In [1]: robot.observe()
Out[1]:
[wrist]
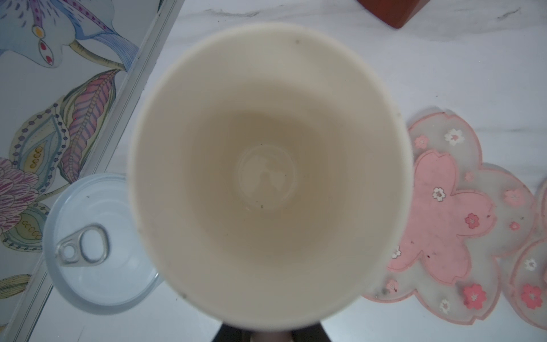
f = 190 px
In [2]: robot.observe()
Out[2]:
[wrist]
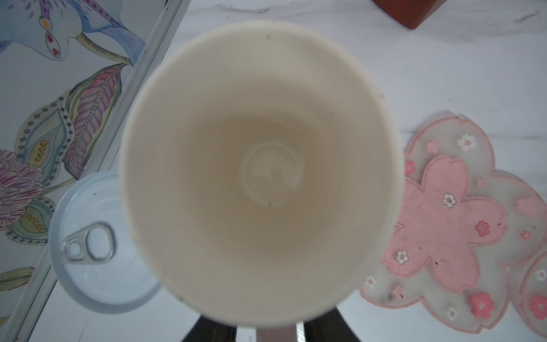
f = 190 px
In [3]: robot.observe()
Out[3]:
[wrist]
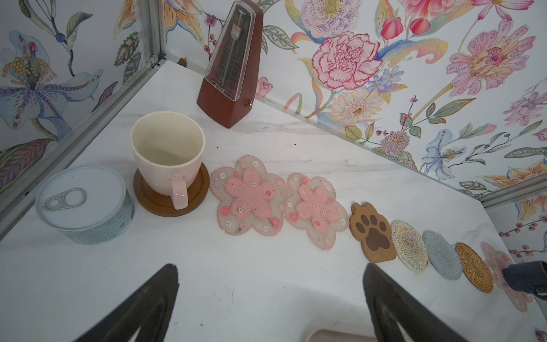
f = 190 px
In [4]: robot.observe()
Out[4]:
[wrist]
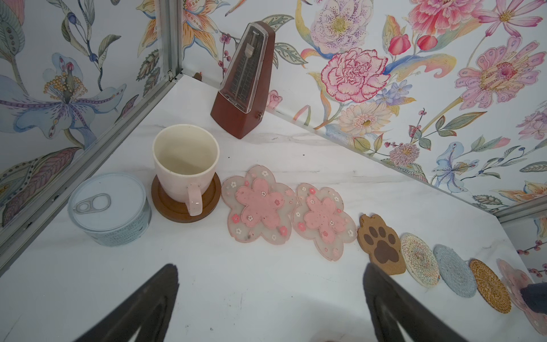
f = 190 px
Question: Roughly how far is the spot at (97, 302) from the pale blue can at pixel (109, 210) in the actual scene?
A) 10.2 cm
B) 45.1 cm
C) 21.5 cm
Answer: A

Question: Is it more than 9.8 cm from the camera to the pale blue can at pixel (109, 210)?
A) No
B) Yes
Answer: B

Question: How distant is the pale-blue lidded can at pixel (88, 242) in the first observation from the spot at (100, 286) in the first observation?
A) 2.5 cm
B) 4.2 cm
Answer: A

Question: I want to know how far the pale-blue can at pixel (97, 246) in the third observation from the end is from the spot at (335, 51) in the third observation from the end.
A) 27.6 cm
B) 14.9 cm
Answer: B

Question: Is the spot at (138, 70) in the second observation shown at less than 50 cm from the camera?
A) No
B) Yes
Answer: B

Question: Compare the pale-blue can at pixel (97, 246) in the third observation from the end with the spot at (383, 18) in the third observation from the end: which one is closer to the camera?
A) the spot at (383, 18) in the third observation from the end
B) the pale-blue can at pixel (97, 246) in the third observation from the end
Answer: B

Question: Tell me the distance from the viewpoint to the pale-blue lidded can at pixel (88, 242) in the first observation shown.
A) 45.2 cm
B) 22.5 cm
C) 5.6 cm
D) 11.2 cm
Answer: D

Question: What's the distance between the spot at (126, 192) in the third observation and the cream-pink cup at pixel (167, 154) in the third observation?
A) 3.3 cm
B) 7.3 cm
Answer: B

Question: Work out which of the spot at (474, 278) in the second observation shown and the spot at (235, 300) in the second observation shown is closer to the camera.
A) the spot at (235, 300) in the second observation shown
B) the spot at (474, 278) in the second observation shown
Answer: A

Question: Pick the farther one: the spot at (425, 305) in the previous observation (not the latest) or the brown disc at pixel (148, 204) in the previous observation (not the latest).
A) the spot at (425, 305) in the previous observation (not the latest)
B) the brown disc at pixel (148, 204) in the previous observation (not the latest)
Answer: A

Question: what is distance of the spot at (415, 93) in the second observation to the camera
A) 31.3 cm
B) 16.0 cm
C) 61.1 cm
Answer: B

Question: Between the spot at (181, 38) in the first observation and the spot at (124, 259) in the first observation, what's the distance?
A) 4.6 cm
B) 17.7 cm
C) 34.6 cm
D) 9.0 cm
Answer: B

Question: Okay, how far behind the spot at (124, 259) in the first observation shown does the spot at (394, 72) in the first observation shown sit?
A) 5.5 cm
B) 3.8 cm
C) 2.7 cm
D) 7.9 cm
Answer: A

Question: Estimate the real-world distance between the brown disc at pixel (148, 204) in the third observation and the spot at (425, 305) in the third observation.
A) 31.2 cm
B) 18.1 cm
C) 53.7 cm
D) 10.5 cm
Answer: C

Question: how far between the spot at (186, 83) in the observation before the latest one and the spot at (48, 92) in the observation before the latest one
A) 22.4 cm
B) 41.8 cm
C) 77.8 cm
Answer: A

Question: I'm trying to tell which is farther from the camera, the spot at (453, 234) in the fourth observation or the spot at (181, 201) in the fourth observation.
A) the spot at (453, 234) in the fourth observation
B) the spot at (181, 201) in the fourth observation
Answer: A

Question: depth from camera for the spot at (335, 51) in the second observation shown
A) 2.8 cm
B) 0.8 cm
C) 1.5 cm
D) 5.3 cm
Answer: D

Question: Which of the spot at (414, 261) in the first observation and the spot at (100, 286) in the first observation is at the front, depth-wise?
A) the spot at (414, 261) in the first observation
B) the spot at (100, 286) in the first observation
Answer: B

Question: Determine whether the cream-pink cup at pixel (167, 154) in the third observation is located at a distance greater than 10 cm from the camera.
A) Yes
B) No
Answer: A

